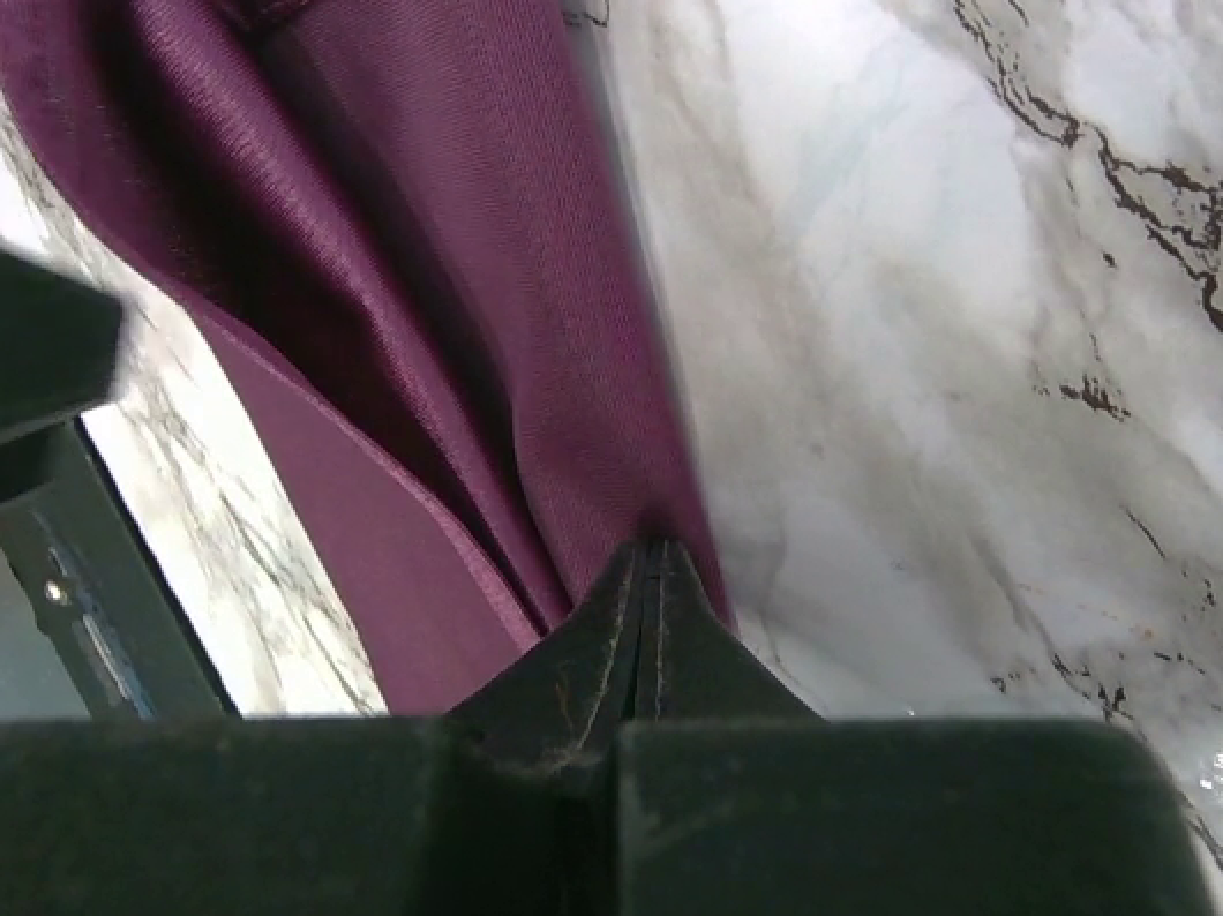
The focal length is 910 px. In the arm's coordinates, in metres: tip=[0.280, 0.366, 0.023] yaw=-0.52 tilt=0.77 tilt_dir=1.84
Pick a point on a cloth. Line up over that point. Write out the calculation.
Cloth: pixel (321, 121)
Where the gripper would land: (675, 547)
Gap right in the image ≈ -0.062 m
Gap up in the image ≈ 0.068 m
Image right, in the arm's axes = (cos(yaw), sin(yaw)) = (cos(-0.52), sin(-0.52)) = (0.868, -0.497)
Image up, in the arm's axes = (-sin(yaw), cos(yaw)) = (0.497, 0.868)
Move = gap right × image right + gap up × image up = -0.062 × (0.868, -0.497) + 0.068 × (0.497, 0.868) = (-0.020, 0.090) m
Target = tip + move = (0.280, 0.366) + (-0.020, 0.090) = (0.260, 0.456) m
Length of the move = √((-0.020)² + 0.090²) = 0.092 m
Lined up to begin with (within 0.02 m)? 0.092 ≥ 0.02, so no
